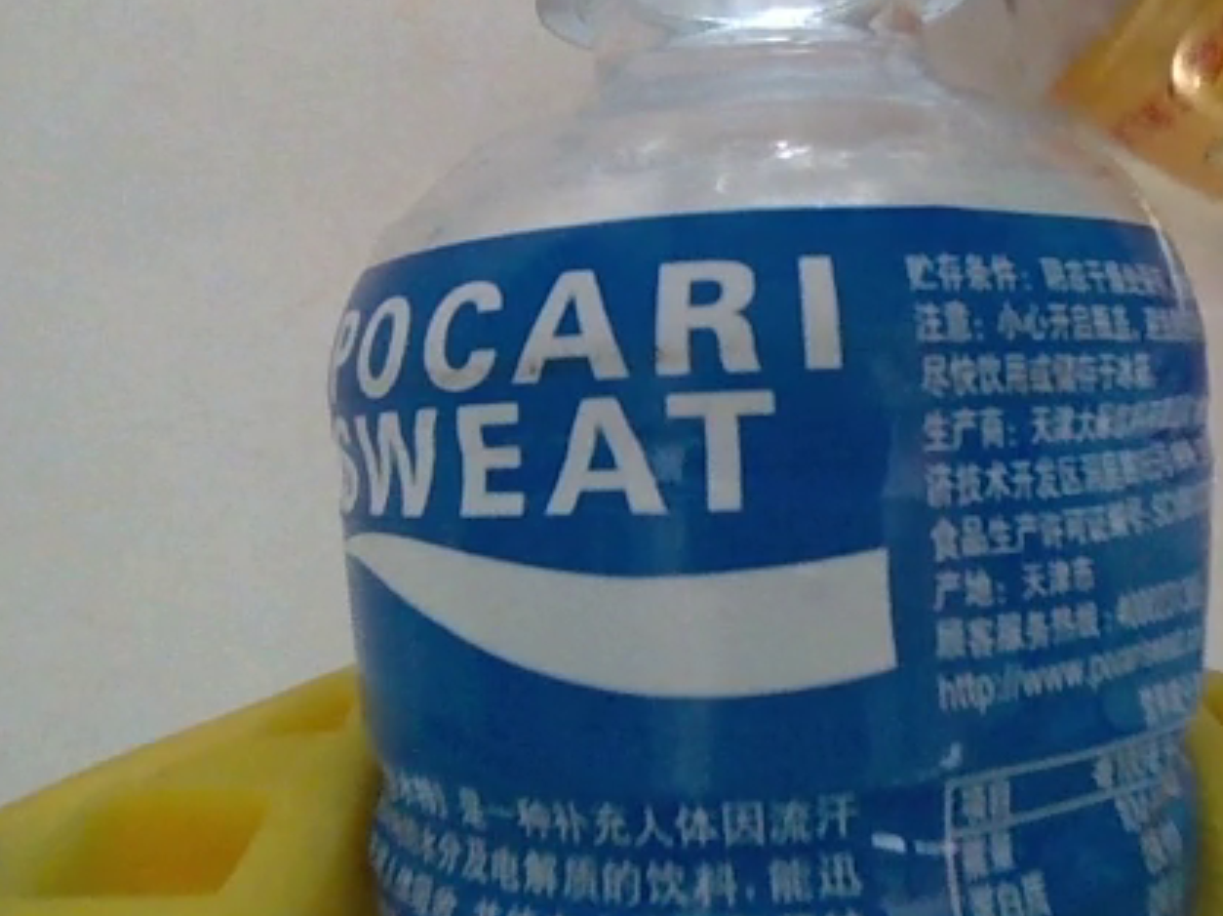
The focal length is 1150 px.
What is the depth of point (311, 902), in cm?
6.5
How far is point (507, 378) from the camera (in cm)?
6.2
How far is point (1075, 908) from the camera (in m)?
0.06
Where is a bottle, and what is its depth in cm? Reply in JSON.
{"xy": [773, 387], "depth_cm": 5.8}
